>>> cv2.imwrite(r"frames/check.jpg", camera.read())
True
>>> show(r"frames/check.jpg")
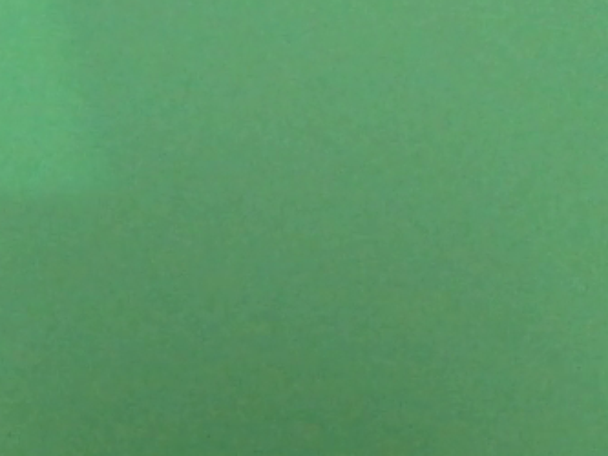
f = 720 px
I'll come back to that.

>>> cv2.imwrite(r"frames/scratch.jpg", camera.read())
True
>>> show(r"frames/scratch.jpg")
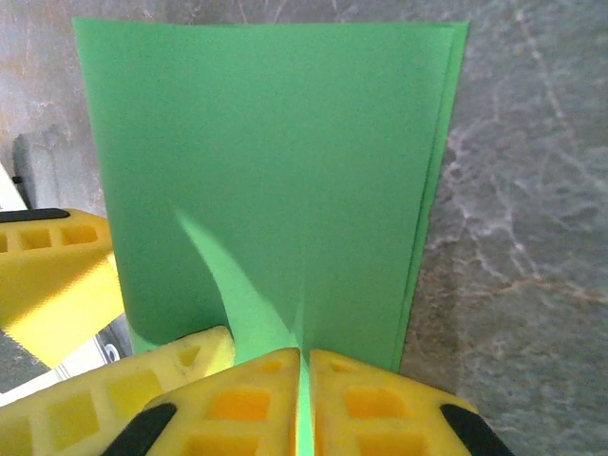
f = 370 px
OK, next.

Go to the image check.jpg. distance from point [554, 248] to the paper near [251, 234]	4 centimetres.
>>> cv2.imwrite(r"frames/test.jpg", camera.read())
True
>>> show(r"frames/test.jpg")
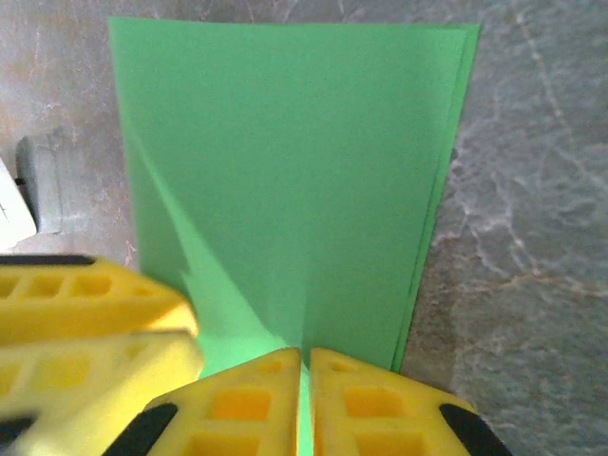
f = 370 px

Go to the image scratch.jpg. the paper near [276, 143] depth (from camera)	7 centimetres.
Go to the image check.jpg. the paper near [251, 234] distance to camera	10 centimetres.
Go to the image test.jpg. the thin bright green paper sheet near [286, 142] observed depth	8 centimetres.
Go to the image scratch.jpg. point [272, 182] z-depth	8 centimetres.
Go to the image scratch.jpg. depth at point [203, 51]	8 centimetres.
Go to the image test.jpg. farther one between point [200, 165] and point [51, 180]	Point [51, 180].
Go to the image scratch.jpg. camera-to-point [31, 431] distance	7 centimetres.
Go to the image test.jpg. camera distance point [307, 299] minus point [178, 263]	-4 centimetres.
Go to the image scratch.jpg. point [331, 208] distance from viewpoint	7 centimetres.
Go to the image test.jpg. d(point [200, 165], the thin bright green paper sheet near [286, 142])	3 centimetres.
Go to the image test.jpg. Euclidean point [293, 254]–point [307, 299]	1 centimetre.
